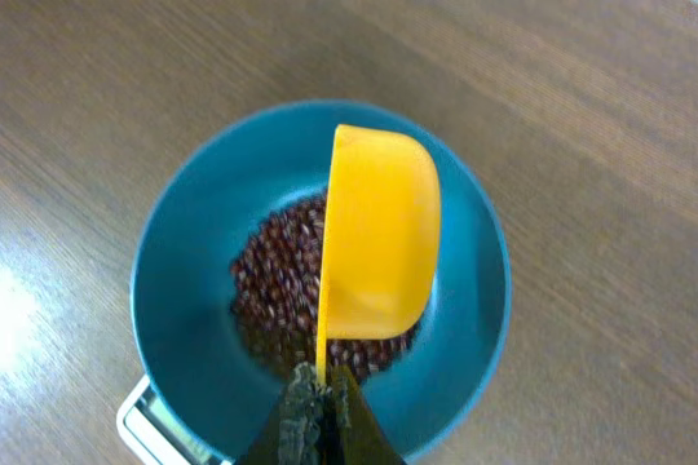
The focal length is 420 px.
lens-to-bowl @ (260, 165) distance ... 23.4 centimetres
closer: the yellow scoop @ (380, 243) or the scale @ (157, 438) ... The yellow scoop
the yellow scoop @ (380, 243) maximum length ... 5.5 centimetres
